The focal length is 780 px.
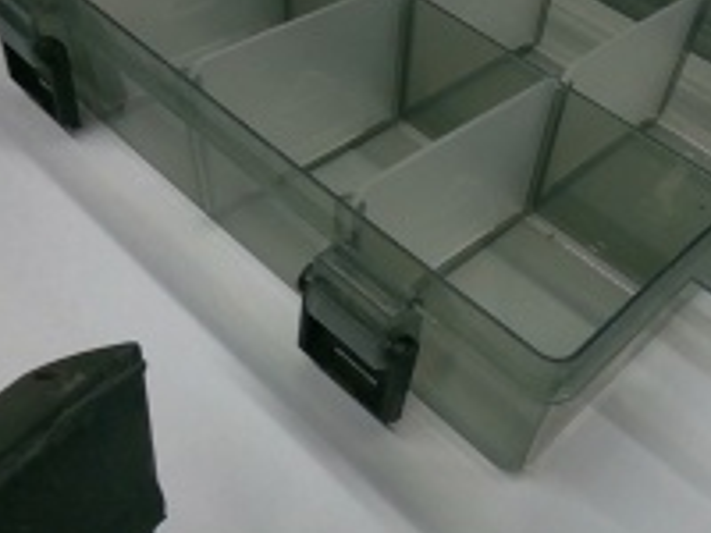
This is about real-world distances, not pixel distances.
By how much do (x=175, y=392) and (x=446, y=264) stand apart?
6.7cm

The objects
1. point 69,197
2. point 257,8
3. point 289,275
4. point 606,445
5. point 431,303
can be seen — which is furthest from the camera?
point 257,8

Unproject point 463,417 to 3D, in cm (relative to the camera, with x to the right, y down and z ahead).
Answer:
(2.2, 3.0, 14.9)

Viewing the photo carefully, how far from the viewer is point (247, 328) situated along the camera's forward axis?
0.571 feet

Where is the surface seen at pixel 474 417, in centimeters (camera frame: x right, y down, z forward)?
(2.3, 2.9, 14.6)

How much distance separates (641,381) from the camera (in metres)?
0.167

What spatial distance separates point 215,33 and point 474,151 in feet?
0.331

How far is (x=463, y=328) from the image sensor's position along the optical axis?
0.130 m

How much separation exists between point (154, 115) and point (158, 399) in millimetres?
65

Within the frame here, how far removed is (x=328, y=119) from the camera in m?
0.204

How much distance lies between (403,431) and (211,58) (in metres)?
0.087

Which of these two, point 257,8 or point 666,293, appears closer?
point 666,293

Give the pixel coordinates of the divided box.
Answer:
[414, 133]

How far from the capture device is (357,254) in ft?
0.466

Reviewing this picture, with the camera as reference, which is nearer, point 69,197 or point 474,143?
point 474,143

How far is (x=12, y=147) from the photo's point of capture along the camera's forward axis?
21.1 cm

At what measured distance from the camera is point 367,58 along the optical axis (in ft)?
0.659

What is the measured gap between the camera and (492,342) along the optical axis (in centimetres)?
12.6
